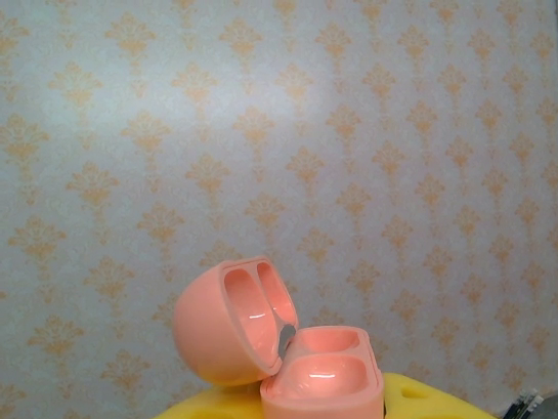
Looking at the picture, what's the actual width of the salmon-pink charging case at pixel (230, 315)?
2.3 cm.
